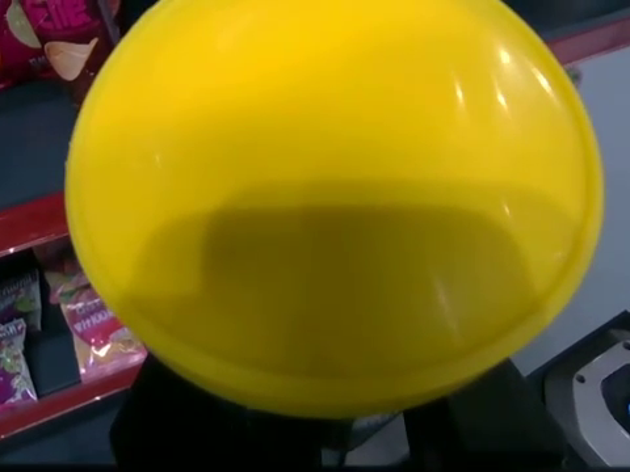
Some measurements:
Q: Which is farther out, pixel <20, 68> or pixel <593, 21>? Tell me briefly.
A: Pixel <593, 21> sits farther back.
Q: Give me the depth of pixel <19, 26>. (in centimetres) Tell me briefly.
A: The depth is 41.5 cm.
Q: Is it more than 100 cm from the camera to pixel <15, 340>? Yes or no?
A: No.
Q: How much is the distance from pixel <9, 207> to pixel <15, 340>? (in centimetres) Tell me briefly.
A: Straight line: 42.5 cm.
